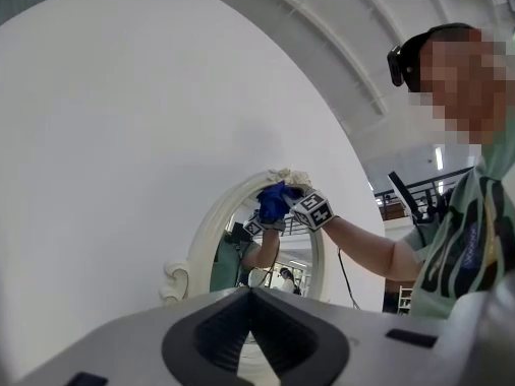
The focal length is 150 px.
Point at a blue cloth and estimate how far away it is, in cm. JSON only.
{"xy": [274, 207], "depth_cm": 49.2}
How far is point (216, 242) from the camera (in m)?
0.350
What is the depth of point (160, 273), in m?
0.294
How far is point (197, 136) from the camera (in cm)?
41.0
